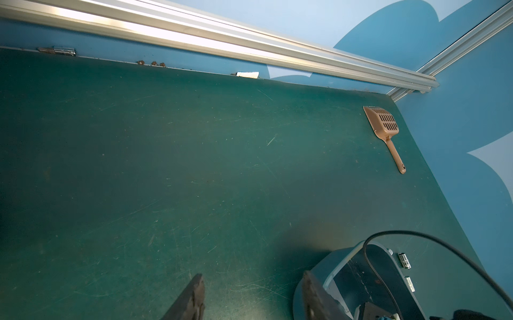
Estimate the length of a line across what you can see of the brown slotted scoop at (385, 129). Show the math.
Physical span ≈ 17.2 cm
Opposite edges: (375, 107), (405, 170)
Span in pixels = √((405 − 375)² + (170 − 107)²) = 70 px
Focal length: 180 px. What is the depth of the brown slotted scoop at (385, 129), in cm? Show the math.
Depth = focal length × physical span ÷ span in pixels = 180 × 17.2 ÷ 70 = 44.2 cm
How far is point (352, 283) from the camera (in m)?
0.279
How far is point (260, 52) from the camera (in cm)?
28.6
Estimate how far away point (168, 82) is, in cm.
26.8
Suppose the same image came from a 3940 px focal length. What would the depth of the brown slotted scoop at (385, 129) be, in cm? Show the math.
Depth = focal length × physical span ÷ span in pixels = 3940 × 17.2 ÷ 70 = 968.1 cm
